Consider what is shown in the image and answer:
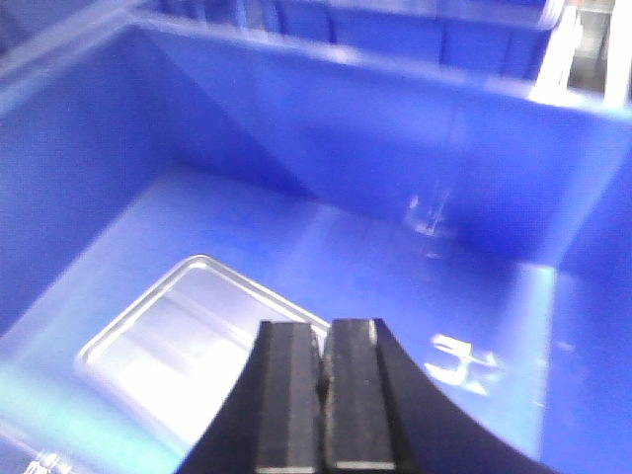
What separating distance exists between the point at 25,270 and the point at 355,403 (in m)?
0.444

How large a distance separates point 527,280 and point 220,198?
0.320m

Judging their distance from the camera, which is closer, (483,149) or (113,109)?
(483,149)

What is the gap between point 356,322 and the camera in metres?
0.109

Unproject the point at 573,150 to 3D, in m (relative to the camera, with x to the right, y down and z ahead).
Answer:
(0.185, -0.050, 0.351)

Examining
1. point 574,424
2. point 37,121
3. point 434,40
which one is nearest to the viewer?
point 574,424

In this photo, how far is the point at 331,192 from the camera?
50.1cm

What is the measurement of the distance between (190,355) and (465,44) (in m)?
0.407

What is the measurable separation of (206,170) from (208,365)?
245 millimetres

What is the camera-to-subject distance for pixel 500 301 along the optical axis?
42.7 centimetres

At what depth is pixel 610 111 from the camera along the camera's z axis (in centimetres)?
32.1

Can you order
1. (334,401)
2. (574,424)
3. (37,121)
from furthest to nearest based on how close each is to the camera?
(37,121) → (574,424) → (334,401)

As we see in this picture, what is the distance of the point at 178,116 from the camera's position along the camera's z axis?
0.514m

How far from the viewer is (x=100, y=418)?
14.90 inches

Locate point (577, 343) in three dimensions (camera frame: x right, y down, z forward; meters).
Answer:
(0.198, 0.093, 0.371)

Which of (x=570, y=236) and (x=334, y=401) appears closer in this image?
(x=334, y=401)

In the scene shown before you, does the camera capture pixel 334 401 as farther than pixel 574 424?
No

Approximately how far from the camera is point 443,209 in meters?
0.448

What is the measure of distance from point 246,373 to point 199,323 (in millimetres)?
354

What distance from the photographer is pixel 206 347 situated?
0.414 m

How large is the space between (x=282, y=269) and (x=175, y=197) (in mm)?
162

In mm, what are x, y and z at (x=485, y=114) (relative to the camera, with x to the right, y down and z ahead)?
(124, -78, 357)

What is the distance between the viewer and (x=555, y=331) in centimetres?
40.0
